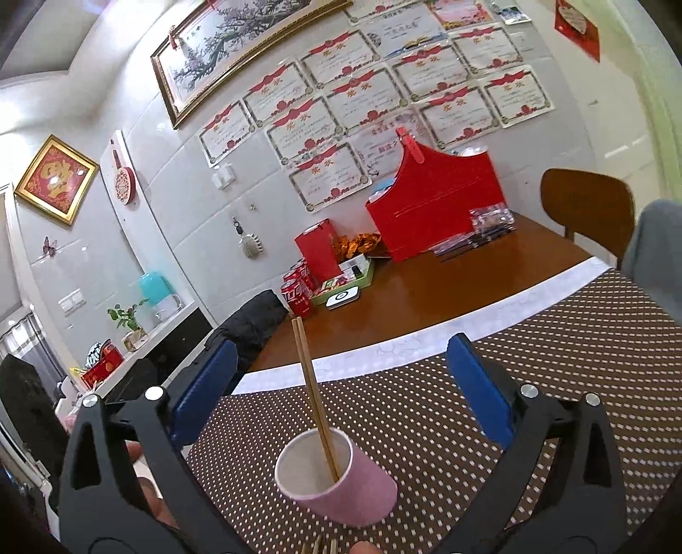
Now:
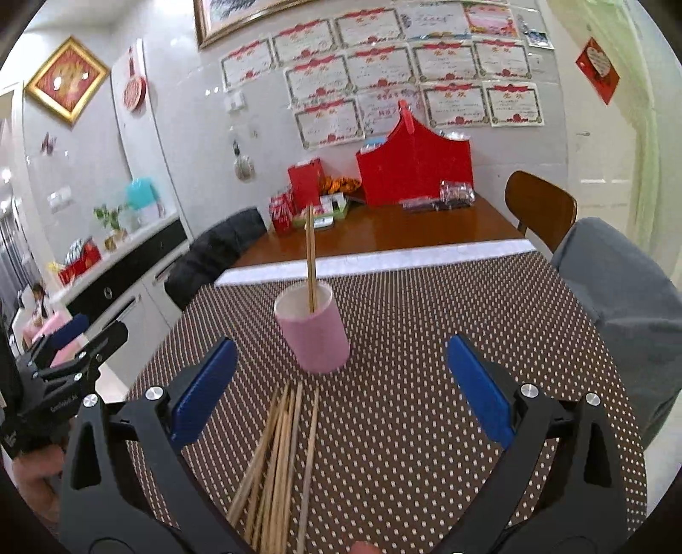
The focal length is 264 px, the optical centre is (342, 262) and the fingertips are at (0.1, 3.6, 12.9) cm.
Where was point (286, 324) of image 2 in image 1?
[303, 501]
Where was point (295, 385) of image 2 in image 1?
[328, 540]
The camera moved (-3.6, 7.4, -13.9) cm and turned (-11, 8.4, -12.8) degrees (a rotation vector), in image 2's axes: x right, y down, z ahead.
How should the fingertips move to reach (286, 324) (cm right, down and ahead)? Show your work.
Same point in image 1: (303, 501)
Lens distortion: too large to triangulate
Depth by eye ≈ 31.2 cm
Right of the camera ≈ -6.8 cm
Down from the camera ≈ 7.6 cm
Offset = (right, down, depth) − fingertips = (-6.8, 7.6, 31.2) − (0.1, 3.6, 12.9) = (-6.9, 4.0, 18.3) cm
Between the fingers? no
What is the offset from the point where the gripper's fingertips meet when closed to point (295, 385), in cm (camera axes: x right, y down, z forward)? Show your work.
Same point in image 1: (328, 540)
Lens distortion: too large to triangulate
Depth by eye ≈ 34.1 cm
Right of the camera ≈ -6.7 cm
Down from the camera ≈ 17.3 cm
Offset = (right, down, depth) − fingertips = (-6.7, 17.3, 34.1) − (0.1, 3.6, 12.9) = (-6.8, 13.7, 21.2) cm
Between the fingers? no
